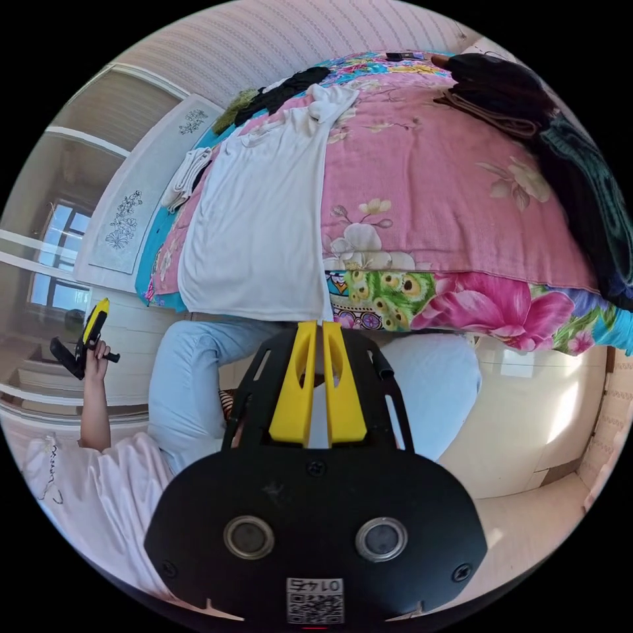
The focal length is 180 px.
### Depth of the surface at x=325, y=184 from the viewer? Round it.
approximately 11 inches

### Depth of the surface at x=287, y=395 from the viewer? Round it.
approximately 3 inches

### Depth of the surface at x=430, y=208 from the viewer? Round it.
approximately 8 inches

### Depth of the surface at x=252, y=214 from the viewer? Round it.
approximately 14 inches

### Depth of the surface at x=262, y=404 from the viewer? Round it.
approximately 3 inches

